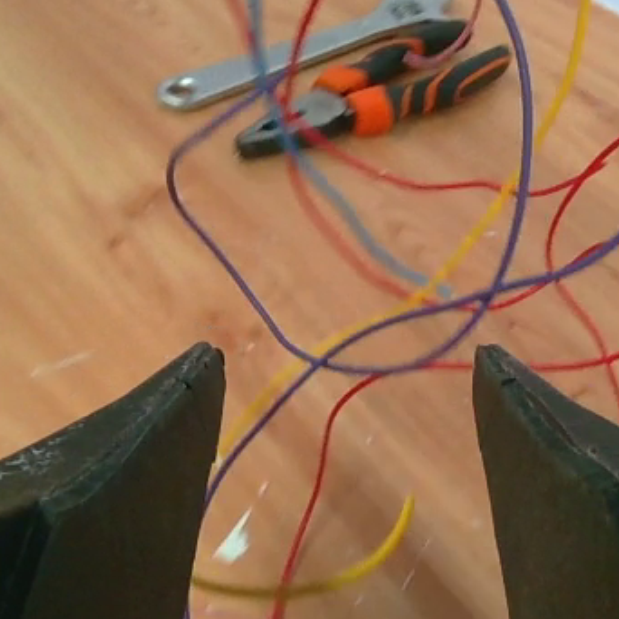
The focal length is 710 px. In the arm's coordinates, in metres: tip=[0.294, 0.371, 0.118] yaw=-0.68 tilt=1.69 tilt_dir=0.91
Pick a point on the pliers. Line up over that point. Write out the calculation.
Pliers: at (350, 98)
Where the gripper would land: (286, 569)
Offset right in the picture ≈ 0.015 m
Offset up in the picture ≈ 0.242 m
Picture right, in the arm's axes = (cos(yaw), sin(yaw)) = (cos(-0.68), sin(-0.68)) = (0.778, -0.629)
Picture up, in the arm's axes = (-sin(yaw), cos(yaw)) = (0.629, 0.778)
Move = offset right × picture right + offset up × picture up = 0.015 × (0.778, -0.629) + 0.242 × (0.629, 0.778) = (0.164, 0.179) m
New position = tip + move = (0.294, 0.371) + (0.164, 0.179) = (0.458, 0.550) m
Distance to move = √(0.164² + 0.179²) = 0.243 m
Lined up before moving (within 0.02 m)? 0.243 ≥ 0.02, so no
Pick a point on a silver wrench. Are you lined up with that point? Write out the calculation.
Silver wrench: at (415, 0)
Where the gripper would land: (286, 569)
Offset right in the picture ≈ 0.059 m
Offset up in the picture ≈ 0.386 m
Picture right, in the arm's axes = (cos(yaw), sin(yaw)) = (cos(-0.68), sin(-0.68)) = (0.778, -0.629)
Picture up, in the arm's axes = (-sin(yaw), cos(yaw)) = (0.629, 0.778)
Move = offset right × picture right + offset up × picture up = 0.059 × (0.778, -0.629) + 0.386 × (0.629, 0.778) = (0.289, 0.263) m
New position = tip + move = (0.294, 0.371) + (0.289, 0.263) = (0.583, 0.634) m
Distance to move = √(0.289² + 0.263²) = 0.391 m
Lined up (within 0.02 m)? 0.391 ≥ 0.02, so no
